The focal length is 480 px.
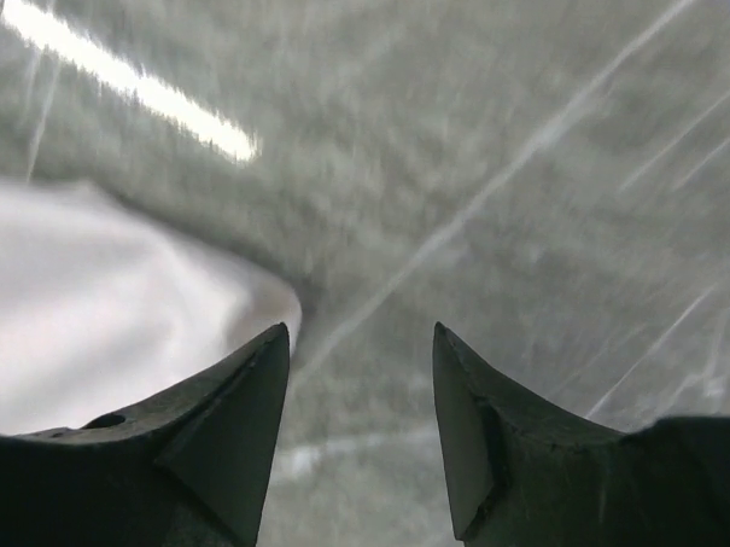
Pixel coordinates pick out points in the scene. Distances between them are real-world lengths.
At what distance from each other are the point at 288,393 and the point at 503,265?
113mm

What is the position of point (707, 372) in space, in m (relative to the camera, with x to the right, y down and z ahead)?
(0.171, 0.049, 0.229)

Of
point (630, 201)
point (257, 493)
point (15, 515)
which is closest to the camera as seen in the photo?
point (15, 515)

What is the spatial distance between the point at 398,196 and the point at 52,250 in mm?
137

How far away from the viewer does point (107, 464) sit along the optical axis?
5.1 centimetres

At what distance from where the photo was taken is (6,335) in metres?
0.188

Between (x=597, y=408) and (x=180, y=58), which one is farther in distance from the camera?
(x=597, y=408)

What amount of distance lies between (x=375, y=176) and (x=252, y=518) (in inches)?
5.43

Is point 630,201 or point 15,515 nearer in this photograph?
point 15,515

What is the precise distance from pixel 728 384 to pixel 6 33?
1.162 ft

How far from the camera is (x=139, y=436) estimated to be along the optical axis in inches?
2.54

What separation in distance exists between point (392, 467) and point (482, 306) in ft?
0.291

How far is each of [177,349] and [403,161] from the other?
0.120 m

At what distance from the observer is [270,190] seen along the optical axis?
0.199m

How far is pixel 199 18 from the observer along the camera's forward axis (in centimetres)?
18.6

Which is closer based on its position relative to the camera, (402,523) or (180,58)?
(180,58)

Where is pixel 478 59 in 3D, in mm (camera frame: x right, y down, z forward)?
(47, -89, 196)

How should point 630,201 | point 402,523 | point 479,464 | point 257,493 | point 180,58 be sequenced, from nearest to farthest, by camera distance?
1. point 479,464
2. point 257,493
3. point 180,58
4. point 630,201
5. point 402,523

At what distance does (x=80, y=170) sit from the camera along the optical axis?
0.193 metres

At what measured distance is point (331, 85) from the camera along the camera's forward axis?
0.194 m

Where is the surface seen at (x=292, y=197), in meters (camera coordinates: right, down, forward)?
(-0.030, -0.032, 0.201)

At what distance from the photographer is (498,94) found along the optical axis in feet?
0.652

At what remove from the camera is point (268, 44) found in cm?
18.9
